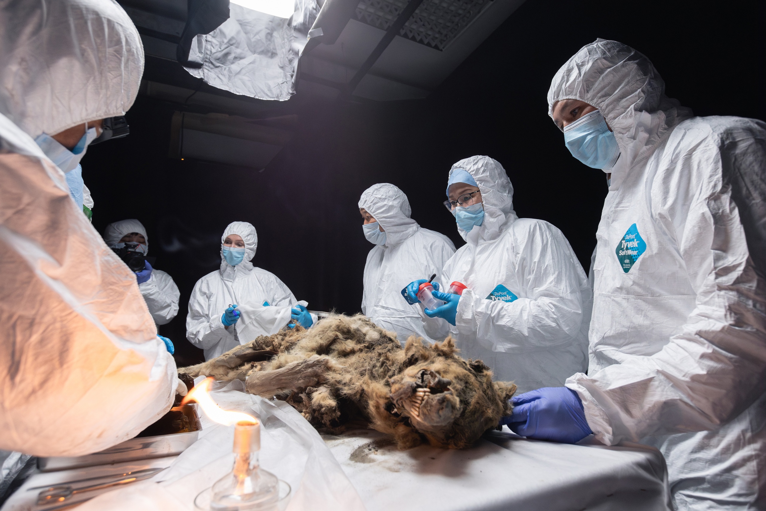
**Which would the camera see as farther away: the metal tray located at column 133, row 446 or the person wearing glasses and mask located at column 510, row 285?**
person wearing glasses and mask

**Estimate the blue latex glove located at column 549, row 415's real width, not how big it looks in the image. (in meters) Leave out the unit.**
0.112

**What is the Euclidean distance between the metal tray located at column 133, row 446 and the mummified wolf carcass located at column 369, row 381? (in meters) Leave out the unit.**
0.481

